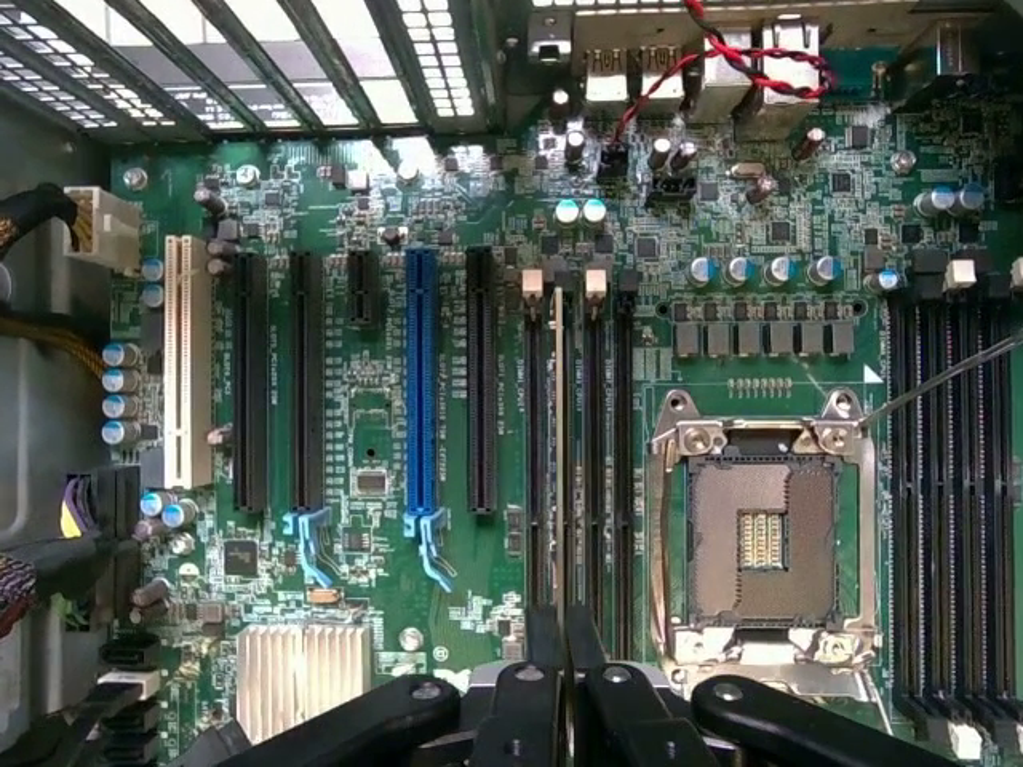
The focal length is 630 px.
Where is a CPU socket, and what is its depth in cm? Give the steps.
Location: (764, 536)
Endpoints: (646, 546), (875, 543)
Size in the image = √((875 − 646)² + (546 − 543)²) = 229 px
Physical size ≈ 7.8 cm
Depth = focal length × physical size / size in the image = 630 × 7.8 / 229 = 21.5 cm
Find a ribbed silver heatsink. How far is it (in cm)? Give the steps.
Location: (306, 671)
Endpoints: (236, 683), (372, 680)
Size in the image = √((372 − 236)² + (683 − 680)²) = 136 px
Physical size ≈ 4.7 cm
Depth = focal length × physical size / size in the image = 630 × 4.7 / 136 = 21.8 cm
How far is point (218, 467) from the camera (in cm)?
22.4
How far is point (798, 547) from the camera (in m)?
0.213
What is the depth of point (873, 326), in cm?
21.5
